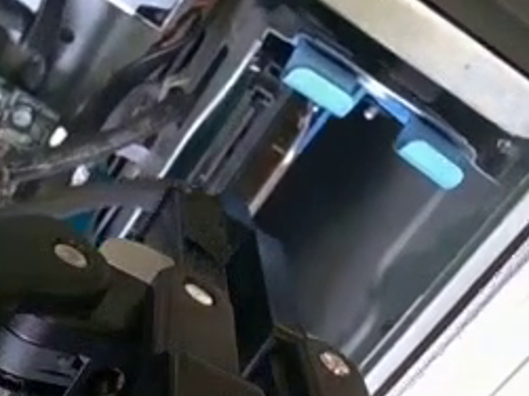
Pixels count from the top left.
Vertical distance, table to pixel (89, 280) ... 23.3 centimetres
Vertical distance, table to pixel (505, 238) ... 15.9 centimetres
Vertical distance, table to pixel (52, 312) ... 23.9 centimetres
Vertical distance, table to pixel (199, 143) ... 13.8 centimetres
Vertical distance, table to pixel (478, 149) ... 14.9 centimetres
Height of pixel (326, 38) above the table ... 14.6 centimetres
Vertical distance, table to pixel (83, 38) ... 0.0 centimetres
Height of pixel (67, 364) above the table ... 24.0 centimetres
